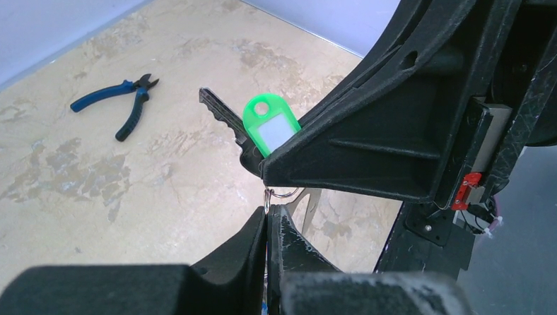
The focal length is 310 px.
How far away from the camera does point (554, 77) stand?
0.108m

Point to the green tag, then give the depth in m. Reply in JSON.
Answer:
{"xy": [271, 125], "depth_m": 0.140}

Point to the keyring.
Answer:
(284, 195)

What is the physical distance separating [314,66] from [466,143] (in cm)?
57.9

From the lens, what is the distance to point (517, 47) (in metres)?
0.111

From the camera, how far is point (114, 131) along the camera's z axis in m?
0.535

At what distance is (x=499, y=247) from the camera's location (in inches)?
18.91

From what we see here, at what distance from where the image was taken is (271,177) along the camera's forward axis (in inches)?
5.73

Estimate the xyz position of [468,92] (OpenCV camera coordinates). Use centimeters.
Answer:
(7.5, -2.6, 11.8)

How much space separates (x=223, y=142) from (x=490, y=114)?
465 mm

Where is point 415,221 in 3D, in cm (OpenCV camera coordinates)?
(22.3, 10.4, 48.7)

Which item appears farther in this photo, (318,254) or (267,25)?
(267,25)

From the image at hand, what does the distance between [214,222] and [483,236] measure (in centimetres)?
43.7

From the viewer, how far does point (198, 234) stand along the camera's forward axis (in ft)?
1.493

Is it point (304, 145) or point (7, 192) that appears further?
point (7, 192)

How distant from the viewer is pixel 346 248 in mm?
466

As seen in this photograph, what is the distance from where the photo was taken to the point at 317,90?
2.073 feet

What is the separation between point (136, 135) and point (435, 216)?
0.522 metres

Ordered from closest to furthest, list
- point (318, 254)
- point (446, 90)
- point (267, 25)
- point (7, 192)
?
point (318, 254) < point (446, 90) < point (7, 192) < point (267, 25)

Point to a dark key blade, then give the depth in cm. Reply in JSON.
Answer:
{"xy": [221, 113], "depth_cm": 13.9}
